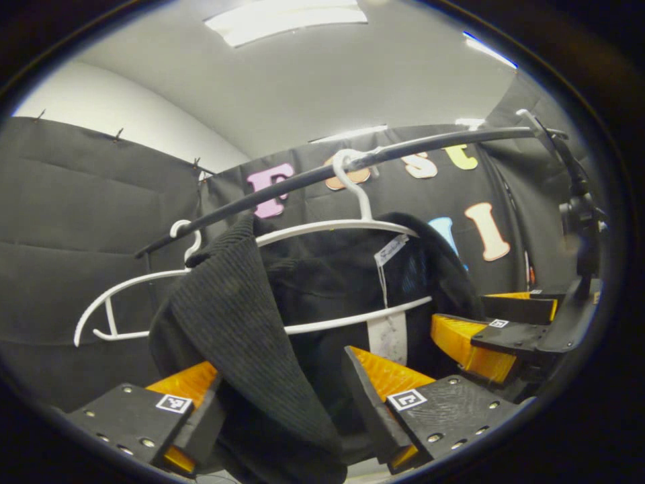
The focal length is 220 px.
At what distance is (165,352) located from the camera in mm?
106

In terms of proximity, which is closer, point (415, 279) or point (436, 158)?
point (415, 279)

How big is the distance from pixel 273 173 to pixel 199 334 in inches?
47.92

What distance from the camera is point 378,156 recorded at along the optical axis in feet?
0.747

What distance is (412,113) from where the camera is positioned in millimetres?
2130

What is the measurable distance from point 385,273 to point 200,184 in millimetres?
1399

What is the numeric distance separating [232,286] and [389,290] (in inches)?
6.99

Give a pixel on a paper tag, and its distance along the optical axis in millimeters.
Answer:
(388, 336), 207 millimeters

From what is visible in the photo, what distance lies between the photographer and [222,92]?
61.49 inches

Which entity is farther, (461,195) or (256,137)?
(256,137)

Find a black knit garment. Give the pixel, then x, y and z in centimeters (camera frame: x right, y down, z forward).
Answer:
[234,302], at (-4.2, 3.4, 9.4)

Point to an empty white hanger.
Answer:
(121, 286)

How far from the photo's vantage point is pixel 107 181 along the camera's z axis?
22.53 inches

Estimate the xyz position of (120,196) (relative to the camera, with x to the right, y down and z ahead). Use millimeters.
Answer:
(-912, -252, 640)

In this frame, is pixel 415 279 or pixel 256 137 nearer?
pixel 415 279

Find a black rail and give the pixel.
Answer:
(428, 141)

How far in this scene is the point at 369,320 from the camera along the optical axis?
204 millimetres

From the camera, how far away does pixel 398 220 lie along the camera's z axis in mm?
238

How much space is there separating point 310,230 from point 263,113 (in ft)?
8.554

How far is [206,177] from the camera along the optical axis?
1.287 m

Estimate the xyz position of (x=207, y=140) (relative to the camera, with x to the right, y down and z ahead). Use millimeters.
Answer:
(-1203, -1298, 1871)
